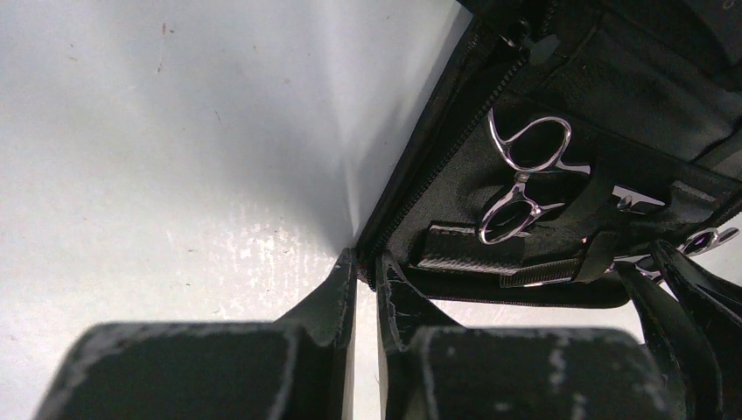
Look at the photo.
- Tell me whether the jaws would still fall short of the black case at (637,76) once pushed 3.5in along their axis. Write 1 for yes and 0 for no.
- 0
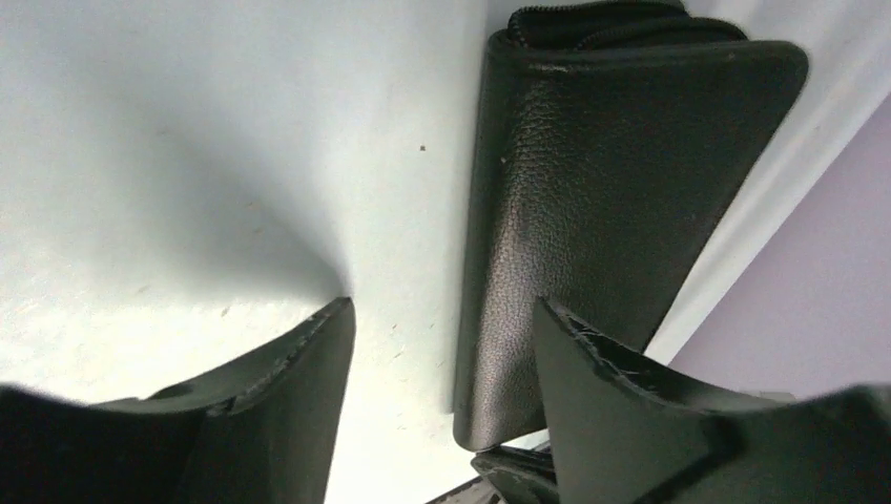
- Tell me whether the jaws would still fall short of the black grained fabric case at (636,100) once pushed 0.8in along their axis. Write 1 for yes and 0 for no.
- 1
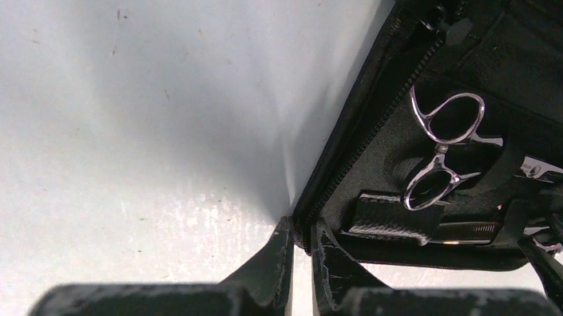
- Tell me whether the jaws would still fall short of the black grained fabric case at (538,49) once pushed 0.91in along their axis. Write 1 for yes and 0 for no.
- 1
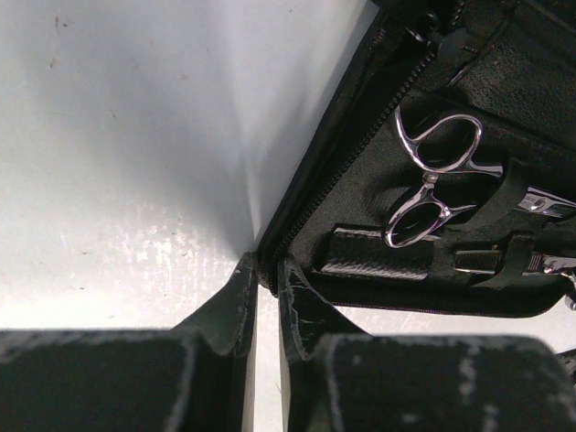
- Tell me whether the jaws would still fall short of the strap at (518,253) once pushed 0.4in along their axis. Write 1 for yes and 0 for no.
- 1
